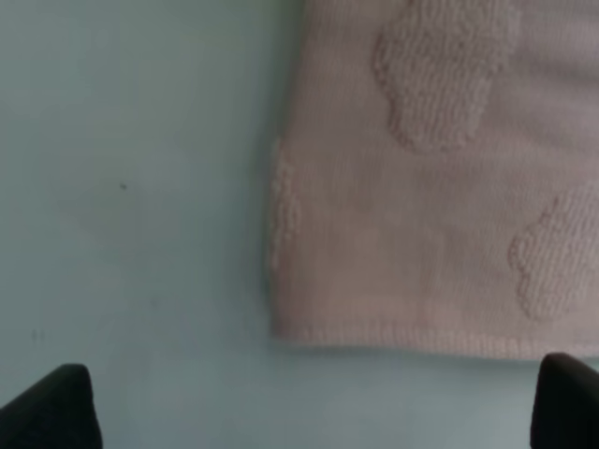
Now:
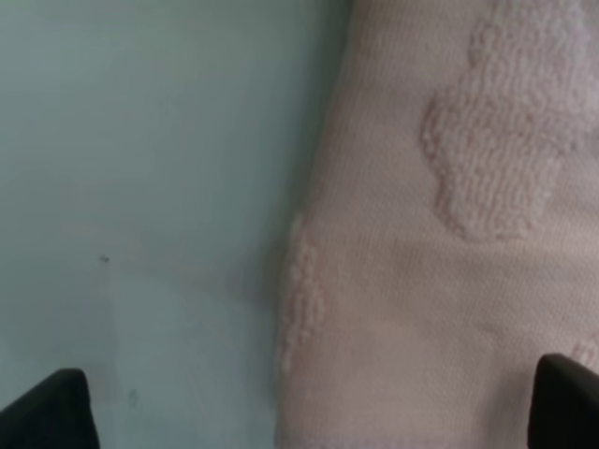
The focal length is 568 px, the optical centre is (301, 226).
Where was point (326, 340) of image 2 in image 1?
[305, 241]
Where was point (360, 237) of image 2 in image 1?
[328, 153]
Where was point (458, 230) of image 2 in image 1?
[408, 144]
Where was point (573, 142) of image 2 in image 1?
[499, 64]
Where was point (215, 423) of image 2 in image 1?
[220, 322]
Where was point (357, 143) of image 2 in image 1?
[320, 74]
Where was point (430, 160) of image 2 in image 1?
[382, 86]
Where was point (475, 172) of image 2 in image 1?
[419, 94]
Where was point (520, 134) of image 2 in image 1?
[455, 59]
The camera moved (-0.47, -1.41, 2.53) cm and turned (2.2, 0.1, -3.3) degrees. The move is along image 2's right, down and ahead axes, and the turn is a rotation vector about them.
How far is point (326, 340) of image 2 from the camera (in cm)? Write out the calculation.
Same point in image 1: (305, 241)
Lens distortion: small
Corrected for the turn = (305, 241) rotated by (-2.2, -0.1, 3.3) degrees = (303, 263)
Parallax in y = 263 - 340 = -77 px
Pixels from centre = 263 - 226 = 37 px
Depth = (focal length · move down - pixels from centre · move ahead) / parallax = (568 · (-1.41) - 37 · 2.53) / (-77) = (-800.88 - 93.61) / (-77) = -894.49 / (-77) = 11.6 cm
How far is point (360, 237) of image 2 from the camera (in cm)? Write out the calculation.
Same point in image 1: (328, 153)
Lens distortion: small
Corrected for the turn = (328, 153) rotated by (-2.2, -0.1, 3.3) degrees = (330, 177)
Parallax in y = 177 - 237 = -60 px
Pixels from centre = 177 - 226 = -49 px
Depth = (focal length · move down - pixels from centre · move ahead) / parallax = (568 · (-1.41) - (-49) · 2.53) / (-60) = (-800.88 - (-123.97)) / (-60) = -676.91 / (-60) = 11.3 cm
